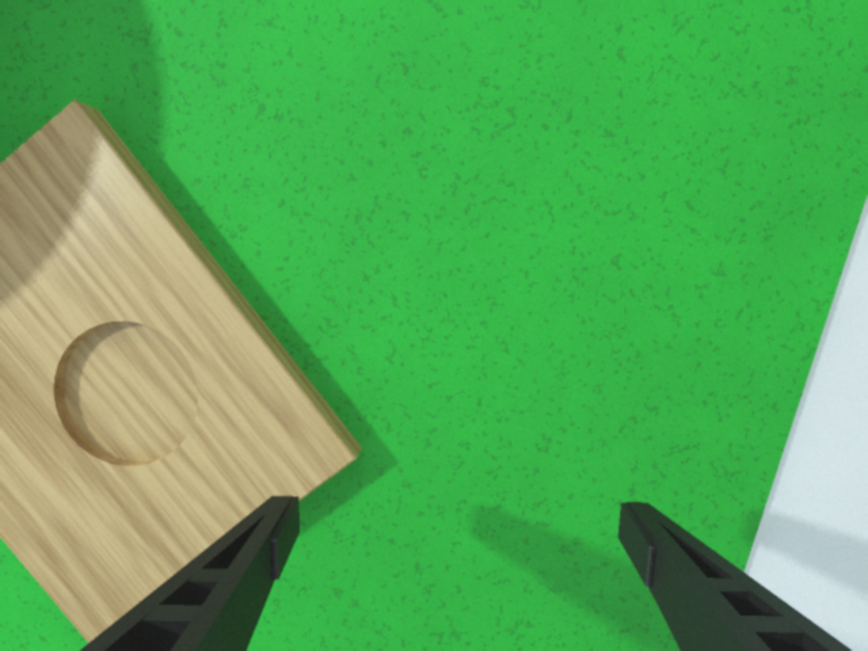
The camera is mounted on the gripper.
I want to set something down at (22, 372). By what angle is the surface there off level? About 0°
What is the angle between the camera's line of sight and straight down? About 6°
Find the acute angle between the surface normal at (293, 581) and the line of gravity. About 0°
